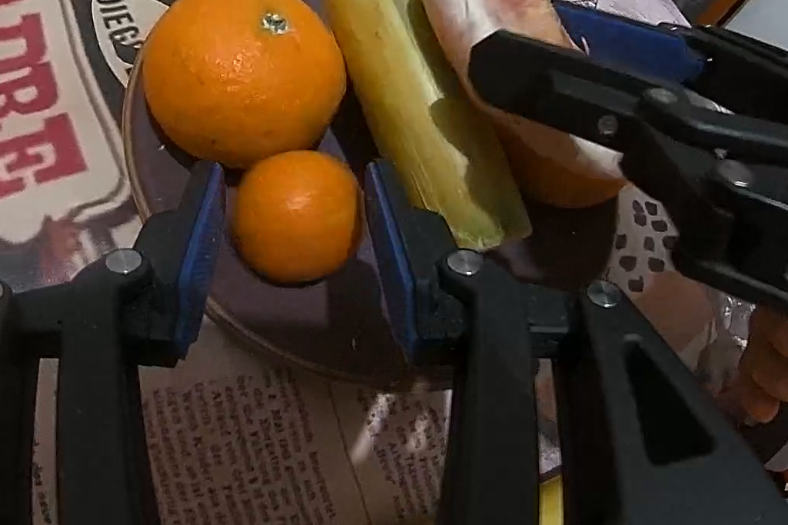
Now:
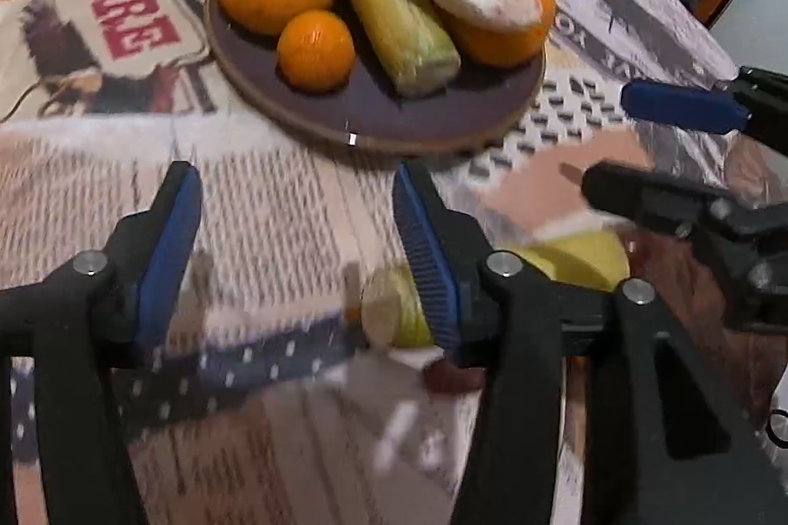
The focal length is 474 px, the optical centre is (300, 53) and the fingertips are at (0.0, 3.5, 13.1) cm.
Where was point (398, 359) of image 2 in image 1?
out of view
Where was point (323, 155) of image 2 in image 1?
[311, 380]
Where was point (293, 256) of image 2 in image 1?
out of view
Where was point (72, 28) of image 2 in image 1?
out of view
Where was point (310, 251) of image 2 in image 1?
[295, 517]
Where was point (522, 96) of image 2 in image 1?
[596, 263]
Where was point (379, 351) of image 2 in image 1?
out of view
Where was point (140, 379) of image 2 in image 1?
out of view
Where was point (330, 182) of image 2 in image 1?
[322, 418]
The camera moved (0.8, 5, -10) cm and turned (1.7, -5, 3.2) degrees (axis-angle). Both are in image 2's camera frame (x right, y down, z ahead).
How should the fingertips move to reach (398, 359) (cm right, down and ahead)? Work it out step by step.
Match in image 1: out of view, so can't triangulate
Depth ~ 15.0 cm
Right of the camera ~ 3.7 cm
Down from the camera ~ 11.7 cm
From the fingertips = (right, down, depth) - fingertips = (3.7, 11.7, 15.0) - (0.0, 3.5, 13.1) = (3.7, 8.2, 1.9) cm
If I closed now, would that point be between the fingertips? no
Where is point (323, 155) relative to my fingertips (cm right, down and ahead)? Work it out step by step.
Match in image 1: (311, 380)
Lens distortion: too large to triangulate
Depth ~ 21.0 cm
Right of the camera = (x - centre x) * depth / focal length = (323 - 300) * 21.0 / 474 = 1.0 cm
Down from the camera = (y - centre y) * depth / focal length = (155 - 53) * 21.0 / 474 = 4.5 cm
From the fingertips = (right, down, depth) - fingertips = (1.0, 4.5, 21.0) - (0.0, 3.5, 13.1) = (1.0, 1.0, 7.9) cm
If I closed now, would that point be between the fingertips? no
